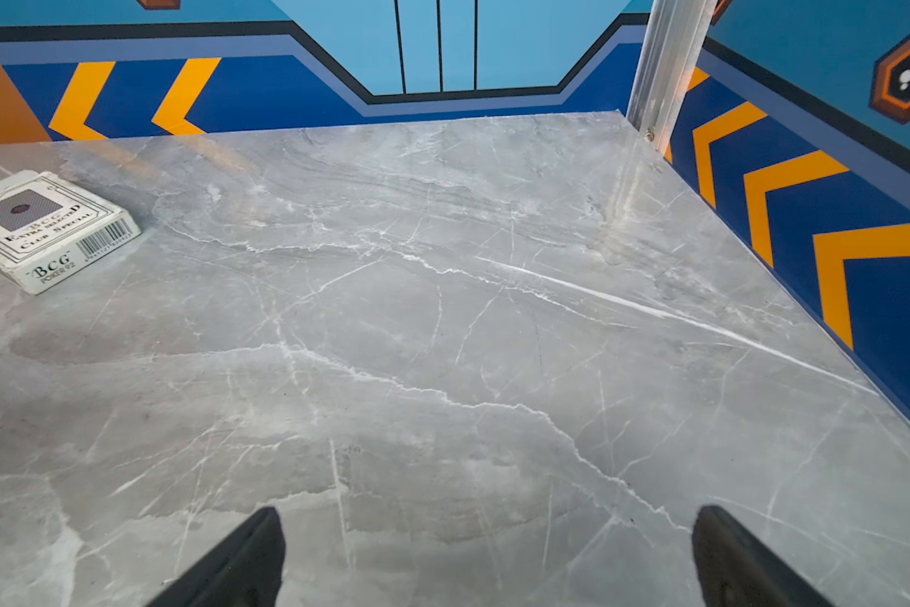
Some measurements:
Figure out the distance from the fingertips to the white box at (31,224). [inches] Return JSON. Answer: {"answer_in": 13.5}
